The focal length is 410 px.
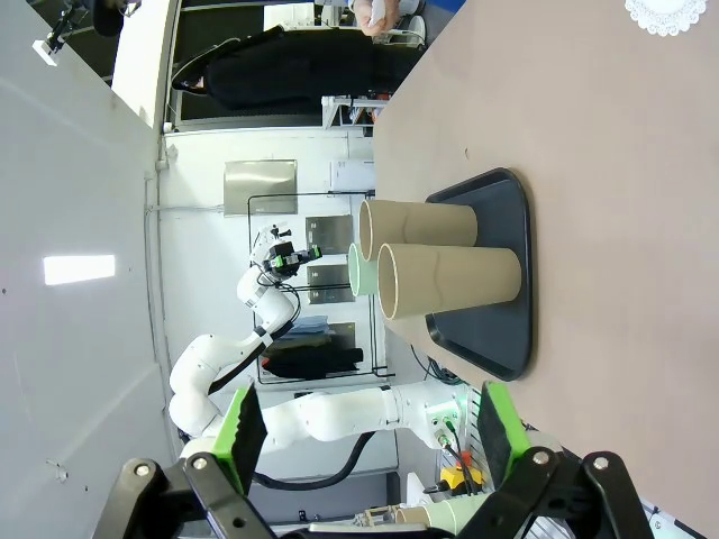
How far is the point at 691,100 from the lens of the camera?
0.202 m

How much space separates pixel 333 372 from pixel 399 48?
3.229 m

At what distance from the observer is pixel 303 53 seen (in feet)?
6.618

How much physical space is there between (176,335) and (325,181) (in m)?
2.308

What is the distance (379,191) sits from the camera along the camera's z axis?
44.41 inches

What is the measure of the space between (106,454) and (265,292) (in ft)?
7.702

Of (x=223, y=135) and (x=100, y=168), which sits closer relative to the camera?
(x=100, y=168)

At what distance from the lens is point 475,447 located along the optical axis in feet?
2.981

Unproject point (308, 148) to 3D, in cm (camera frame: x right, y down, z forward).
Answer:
(-64.2, -145.1, 431.1)

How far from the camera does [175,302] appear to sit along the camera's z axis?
3.983 meters

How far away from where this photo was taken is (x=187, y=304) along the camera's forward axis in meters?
4.010

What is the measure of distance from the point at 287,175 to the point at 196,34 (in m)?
2.043

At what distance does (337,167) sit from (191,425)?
3776 millimetres

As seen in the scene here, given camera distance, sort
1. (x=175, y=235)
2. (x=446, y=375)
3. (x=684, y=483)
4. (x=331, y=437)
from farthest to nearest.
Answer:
(x=175, y=235) → (x=446, y=375) → (x=331, y=437) → (x=684, y=483)

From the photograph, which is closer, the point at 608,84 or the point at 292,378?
the point at 608,84

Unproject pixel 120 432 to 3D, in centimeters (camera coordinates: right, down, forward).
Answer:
(-192.5, 119.7, 263.4)

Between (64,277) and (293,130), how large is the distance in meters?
2.959

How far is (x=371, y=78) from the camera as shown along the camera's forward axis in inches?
88.30

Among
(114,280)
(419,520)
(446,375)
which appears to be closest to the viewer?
(419,520)

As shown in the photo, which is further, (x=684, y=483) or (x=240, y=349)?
(x=240, y=349)

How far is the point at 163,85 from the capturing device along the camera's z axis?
368.5 cm

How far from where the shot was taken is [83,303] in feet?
7.631

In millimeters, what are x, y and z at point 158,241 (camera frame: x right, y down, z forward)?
(-2185, -402, 3901)
